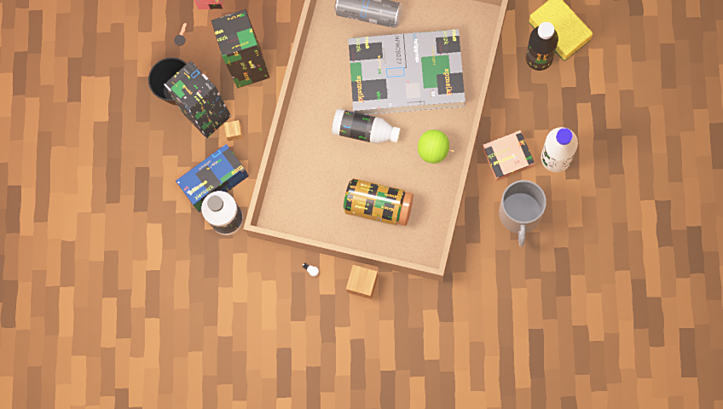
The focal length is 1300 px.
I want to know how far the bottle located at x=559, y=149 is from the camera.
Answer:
around 2.49 metres
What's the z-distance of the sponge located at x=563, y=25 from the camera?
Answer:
around 2.64 metres
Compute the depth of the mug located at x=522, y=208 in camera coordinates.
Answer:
around 2.60 metres
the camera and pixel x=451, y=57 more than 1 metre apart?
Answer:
yes
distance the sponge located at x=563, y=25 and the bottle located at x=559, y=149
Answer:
around 0.30 metres
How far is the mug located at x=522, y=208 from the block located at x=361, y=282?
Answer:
around 0.36 metres
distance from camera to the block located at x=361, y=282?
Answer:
around 2.54 metres
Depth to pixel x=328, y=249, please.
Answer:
around 2.53 metres
